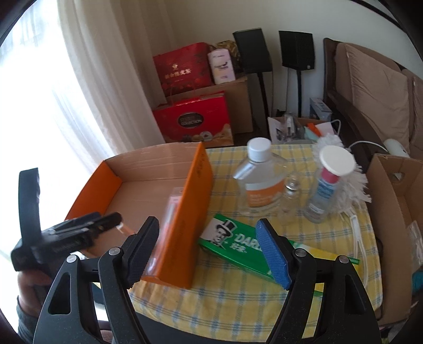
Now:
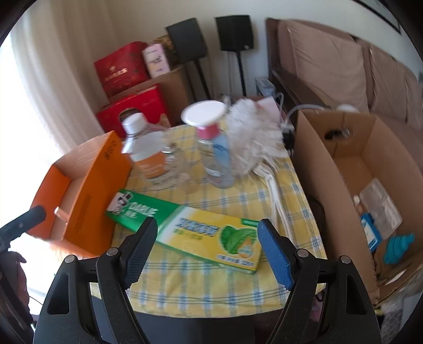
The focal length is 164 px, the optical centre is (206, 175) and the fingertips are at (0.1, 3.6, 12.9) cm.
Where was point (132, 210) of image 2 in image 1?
[239, 243]
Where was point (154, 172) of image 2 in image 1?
[261, 202]
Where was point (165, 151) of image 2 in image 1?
[289, 187]
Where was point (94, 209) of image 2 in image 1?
[187, 236]
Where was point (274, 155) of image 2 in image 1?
[362, 199]
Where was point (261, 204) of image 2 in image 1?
[345, 240]
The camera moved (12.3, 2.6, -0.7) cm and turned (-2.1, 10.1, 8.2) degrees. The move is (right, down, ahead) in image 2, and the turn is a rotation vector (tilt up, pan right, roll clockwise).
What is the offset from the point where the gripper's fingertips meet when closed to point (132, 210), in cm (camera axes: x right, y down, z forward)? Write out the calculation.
Same point in image 1: (239, 243)
Lens distortion: too large to triangulate
Depth ≈ 20.5 cm
Right of the camera ≈ -10.2 cm
Down from the camera ≈ 4.7 cm
Offset = (right, down, depth) − fingertips = (-10.2, 4.7, 20.5) − (0.1, 3.6, 12.9) = (-10.3, 1.1, 7.6) cm
Would the fingertips close on that exact spot? no
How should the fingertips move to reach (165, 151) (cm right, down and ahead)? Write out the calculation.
Same point in image 1: (289, 187)
Lens distortion: small
With the camera's turn undone = (289, 187) rotated by (2.1, -10.1, -8.2) degrees = (256, 171)
Shift in x = 256 − 165 = 91 px
Pixels from centre = 256 − 206 = 50 px
Depth = (focal length × move right − pixels from centre × move ahead) / shift = (164 × 12.3 − 50 × (-0.7)) / 91 = (2017.2 − (-35)) / 91 = 2052.2 / 91 = 22.6 cm
Right of the camera ≈ -5.8 cm
Down from the camera ≈ -3.5 cm
Offset = (right, down, depth) − fingertips = (-5.8, -3.5, 22.6) − (0.1, 3.6, 12.9) = (-5.9, -7.1, 9.7) cm
Would the fingertips close on that exact spot? no
